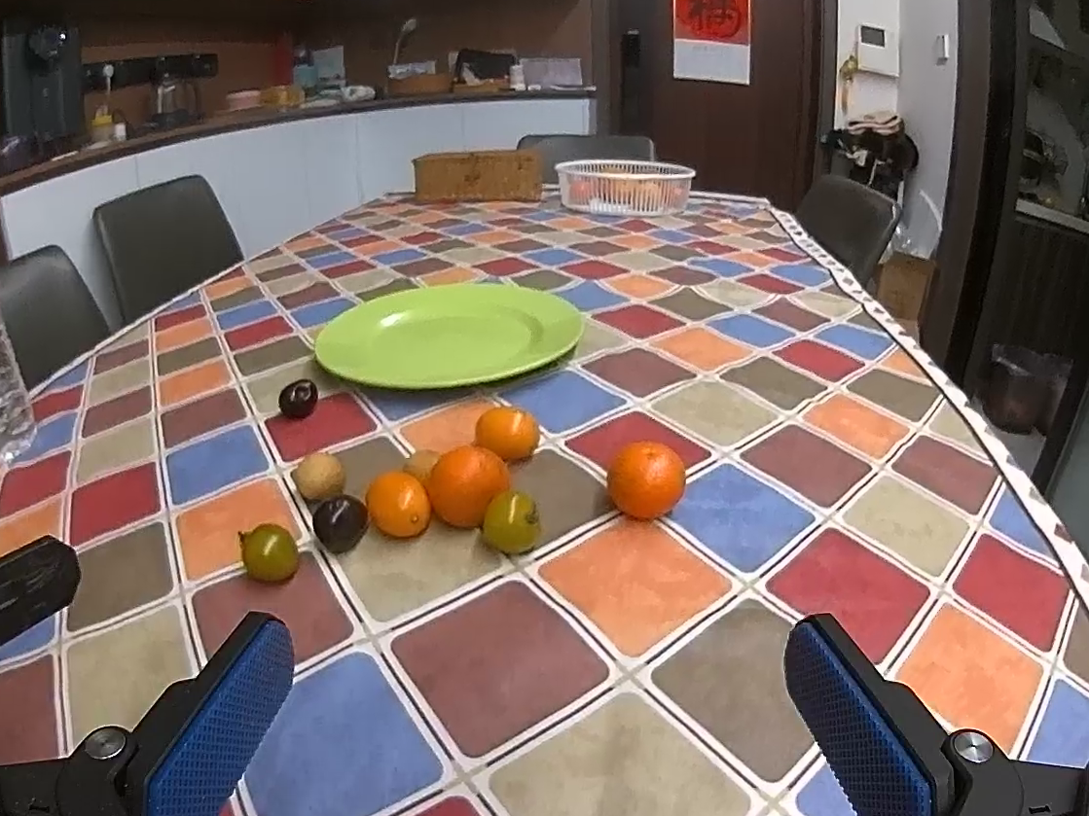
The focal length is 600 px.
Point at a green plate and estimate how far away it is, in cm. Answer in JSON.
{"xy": [430, 336], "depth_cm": 50.4}
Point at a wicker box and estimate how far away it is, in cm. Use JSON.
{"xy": [490, 173], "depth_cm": 110.2}
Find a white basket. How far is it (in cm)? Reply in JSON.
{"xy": [603, 187], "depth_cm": 97.2}
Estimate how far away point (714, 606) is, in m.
0.250
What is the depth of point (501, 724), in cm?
20.2
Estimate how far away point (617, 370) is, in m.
0.450
